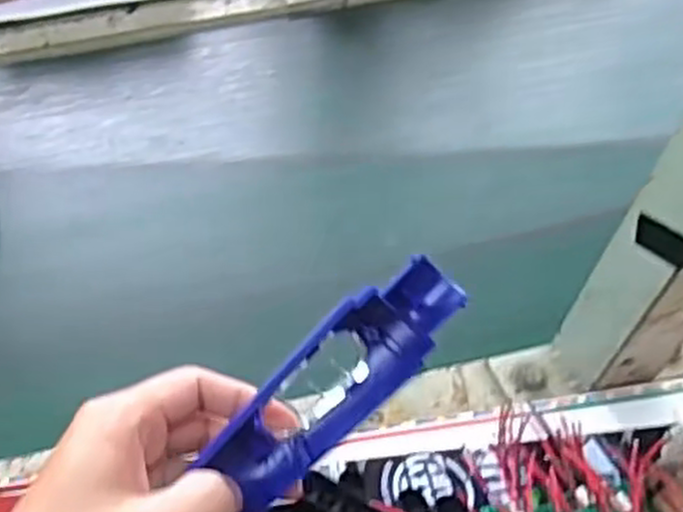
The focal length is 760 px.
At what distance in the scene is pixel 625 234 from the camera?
16.47 inches

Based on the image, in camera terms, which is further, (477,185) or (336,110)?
(336,110)

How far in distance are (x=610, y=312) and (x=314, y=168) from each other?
0.802ft

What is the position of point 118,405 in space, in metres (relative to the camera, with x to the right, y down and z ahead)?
(-0.084, 0.057, 0.274)

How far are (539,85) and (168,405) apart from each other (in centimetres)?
48.7

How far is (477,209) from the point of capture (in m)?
0.570

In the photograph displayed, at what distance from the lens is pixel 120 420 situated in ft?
0.880

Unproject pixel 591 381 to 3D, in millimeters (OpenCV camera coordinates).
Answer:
(134, 71, 469)

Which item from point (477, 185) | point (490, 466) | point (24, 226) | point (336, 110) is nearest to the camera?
point (490, 466)

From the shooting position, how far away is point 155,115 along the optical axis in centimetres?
61.9

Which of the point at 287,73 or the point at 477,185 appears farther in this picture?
the point at 287,73

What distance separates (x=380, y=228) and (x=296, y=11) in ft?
0.941

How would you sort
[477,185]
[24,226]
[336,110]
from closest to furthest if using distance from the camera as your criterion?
[24,226]
[477,185]
[336,110]

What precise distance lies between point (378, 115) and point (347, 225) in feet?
0.459

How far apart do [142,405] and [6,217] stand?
1.010 feet

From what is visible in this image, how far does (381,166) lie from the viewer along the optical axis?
0.608 meters

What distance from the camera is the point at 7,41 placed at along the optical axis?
25.98 inches

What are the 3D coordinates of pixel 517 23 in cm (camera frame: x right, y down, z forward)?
(15.1, -21.2, 75.7)

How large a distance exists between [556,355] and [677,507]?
0.368ft

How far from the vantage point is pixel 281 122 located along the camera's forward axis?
2.099 feet

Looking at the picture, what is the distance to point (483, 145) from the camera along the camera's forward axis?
628 mm

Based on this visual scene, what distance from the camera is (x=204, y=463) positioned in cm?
28.1

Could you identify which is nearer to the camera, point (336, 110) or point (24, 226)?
point (24, 226)
